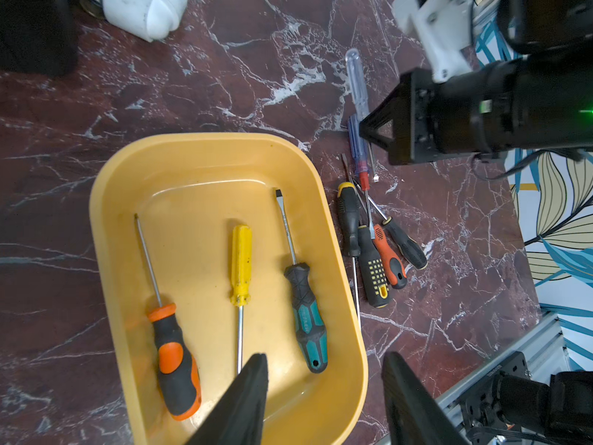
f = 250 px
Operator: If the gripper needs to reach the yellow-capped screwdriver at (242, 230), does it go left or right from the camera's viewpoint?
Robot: left
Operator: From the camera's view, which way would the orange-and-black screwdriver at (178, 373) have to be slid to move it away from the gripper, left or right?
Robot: left
